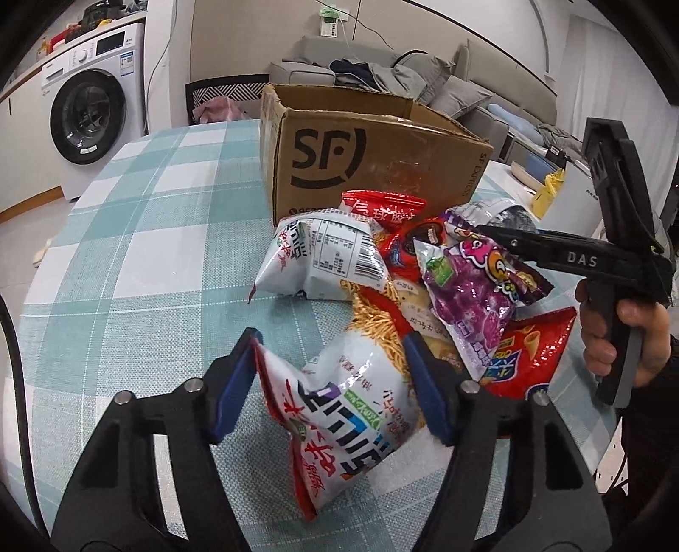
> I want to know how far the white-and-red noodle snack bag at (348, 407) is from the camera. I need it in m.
0.092 meters
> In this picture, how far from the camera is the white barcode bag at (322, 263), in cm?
18.1 centimeters
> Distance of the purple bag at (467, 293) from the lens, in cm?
16.3 centimeters
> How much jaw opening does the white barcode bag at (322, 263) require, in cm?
7.8 centimeters
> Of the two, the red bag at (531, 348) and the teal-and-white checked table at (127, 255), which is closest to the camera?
the red bag
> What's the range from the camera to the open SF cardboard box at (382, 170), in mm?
237 millimeters
